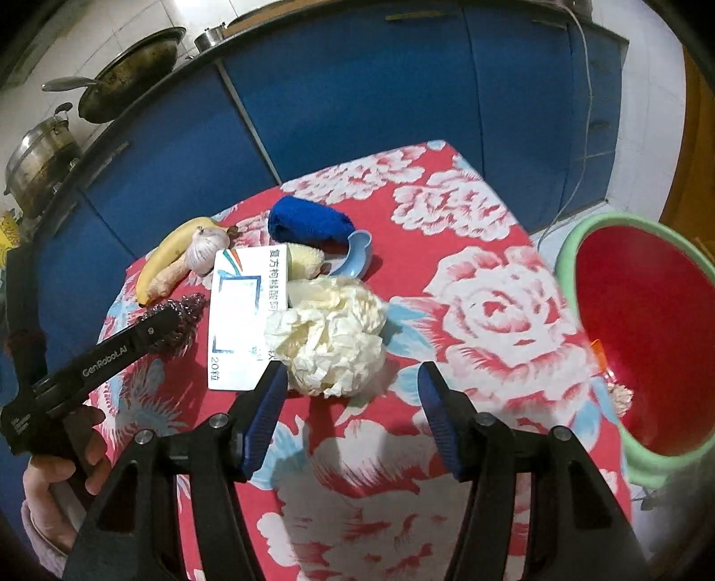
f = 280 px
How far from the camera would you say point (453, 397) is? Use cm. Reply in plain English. The distance between the lens and point (453, 397) is 8.8 centimeters.
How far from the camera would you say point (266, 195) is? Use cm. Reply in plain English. The distance between the lens and point (266, 195) is 33.2 centimeters.
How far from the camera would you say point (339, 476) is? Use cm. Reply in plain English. The distance between the lens and point (339, 476) is 11.8 centimeters.
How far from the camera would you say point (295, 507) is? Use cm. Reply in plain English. The distance between the lens and point (295, 507) is 11.1 centimeters.
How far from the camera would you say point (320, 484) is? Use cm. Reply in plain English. The distance between the lens and point (320, 484) is 11.7 centimeters.
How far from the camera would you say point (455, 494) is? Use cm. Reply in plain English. The distance between the lens and point (455, 494) is 9.6 centimeters.
